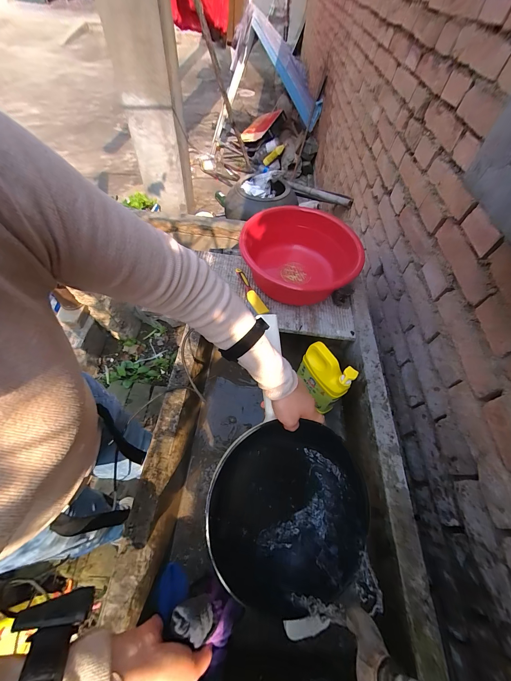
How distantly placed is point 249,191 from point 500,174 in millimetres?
1395

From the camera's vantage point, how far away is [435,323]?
614mm

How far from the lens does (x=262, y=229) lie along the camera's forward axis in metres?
0.834

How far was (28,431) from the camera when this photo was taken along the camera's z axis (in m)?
0.190

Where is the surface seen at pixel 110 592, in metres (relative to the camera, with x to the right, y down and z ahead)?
(-0.228, 0.397, 0.415)

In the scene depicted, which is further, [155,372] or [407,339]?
[155,372]

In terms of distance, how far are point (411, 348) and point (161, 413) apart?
64.7cm

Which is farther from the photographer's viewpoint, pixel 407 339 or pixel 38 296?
pixel 407 339

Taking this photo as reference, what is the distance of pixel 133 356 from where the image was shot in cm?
150.0

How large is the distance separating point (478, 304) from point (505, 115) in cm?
29.8

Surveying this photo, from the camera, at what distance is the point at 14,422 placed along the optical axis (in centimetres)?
18.2

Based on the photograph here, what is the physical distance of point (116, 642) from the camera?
29.4cm

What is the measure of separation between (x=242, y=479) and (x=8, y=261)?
457 mm

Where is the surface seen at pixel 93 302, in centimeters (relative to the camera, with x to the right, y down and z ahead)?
(-79.4, -18.8, 129.3)

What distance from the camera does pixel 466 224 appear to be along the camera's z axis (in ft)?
1.834

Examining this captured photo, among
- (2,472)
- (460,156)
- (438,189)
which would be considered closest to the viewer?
(2,472)

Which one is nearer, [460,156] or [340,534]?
[340,534]

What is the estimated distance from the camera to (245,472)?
488 millimetres

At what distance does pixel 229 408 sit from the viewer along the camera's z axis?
0.806 meters

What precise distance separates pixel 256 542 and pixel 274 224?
82.6 cm

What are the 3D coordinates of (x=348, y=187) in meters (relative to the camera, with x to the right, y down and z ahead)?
(0.465, -0.761, 1.309)

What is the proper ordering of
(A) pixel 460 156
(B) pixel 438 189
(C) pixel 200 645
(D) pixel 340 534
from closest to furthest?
(C) pixel 200 645, (D) pixel 340 534, (A) pixel 460 156, (B) pixel 438 189

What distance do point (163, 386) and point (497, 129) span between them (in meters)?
1.435
